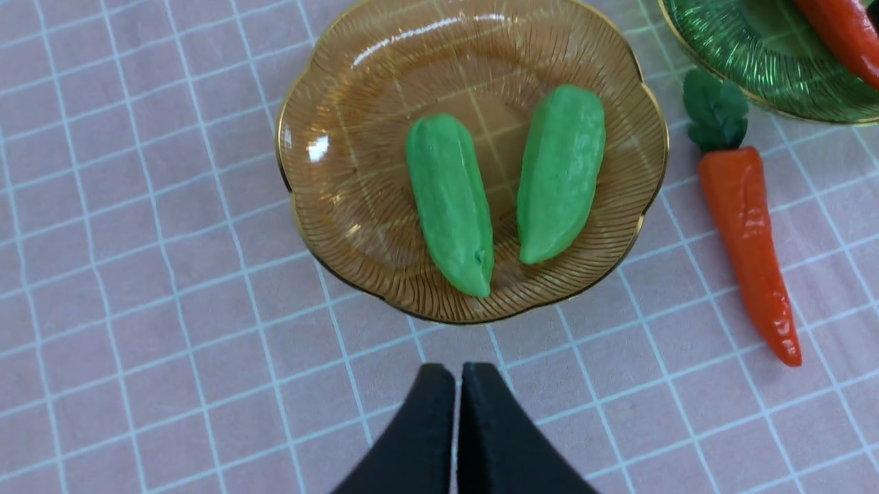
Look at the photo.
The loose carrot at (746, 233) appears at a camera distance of 38.1 centimeters.
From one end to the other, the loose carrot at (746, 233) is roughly 18.0 centimeters.
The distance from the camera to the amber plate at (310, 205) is 40.3 centimeters.
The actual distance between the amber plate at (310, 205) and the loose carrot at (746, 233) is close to 27.3 centimeters.
